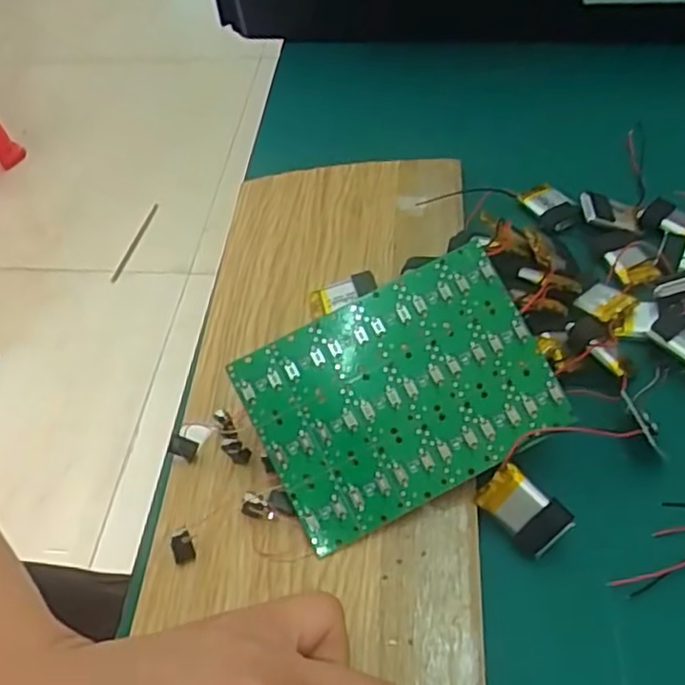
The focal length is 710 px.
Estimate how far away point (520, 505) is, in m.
0.255
